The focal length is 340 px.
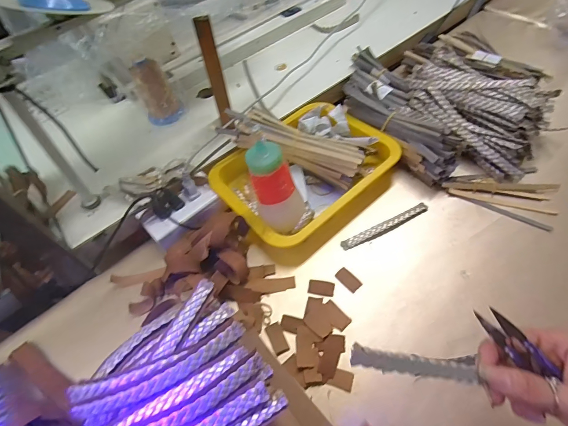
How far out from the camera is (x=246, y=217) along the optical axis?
1.544 ft

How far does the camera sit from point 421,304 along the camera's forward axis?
0.418 m

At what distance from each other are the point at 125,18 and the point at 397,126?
19.92 inches

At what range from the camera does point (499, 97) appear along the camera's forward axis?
48.8 centimetres

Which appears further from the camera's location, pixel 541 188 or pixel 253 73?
pixel 253 73

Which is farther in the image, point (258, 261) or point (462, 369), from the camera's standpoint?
point (258, 261)

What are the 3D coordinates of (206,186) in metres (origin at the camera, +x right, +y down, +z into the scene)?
(-0.117, -0.040, 0.518)

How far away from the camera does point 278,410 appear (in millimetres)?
278

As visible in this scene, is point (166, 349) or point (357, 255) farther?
point (357, 255)

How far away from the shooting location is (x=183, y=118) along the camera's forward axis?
619mm

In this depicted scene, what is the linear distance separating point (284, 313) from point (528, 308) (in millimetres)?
302

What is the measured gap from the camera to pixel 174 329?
291 millimetres

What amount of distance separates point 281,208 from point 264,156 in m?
0.089

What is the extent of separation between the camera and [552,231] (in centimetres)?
45.3

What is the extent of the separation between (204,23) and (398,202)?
1.196 feet

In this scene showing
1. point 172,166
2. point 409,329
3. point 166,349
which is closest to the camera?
point 166,349

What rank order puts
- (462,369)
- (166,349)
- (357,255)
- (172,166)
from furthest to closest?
(172,166) → (357,255) → (166,349) → (462,369)

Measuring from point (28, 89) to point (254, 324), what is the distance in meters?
0.690

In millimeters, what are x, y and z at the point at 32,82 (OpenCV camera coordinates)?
(-517, -267, 702)

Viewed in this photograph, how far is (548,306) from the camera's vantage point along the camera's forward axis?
1.394 ft

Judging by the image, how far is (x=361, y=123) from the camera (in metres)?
0.556

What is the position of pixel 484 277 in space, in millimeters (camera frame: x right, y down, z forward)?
(253, 82, 431)

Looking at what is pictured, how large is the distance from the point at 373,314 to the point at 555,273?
0.818 ft
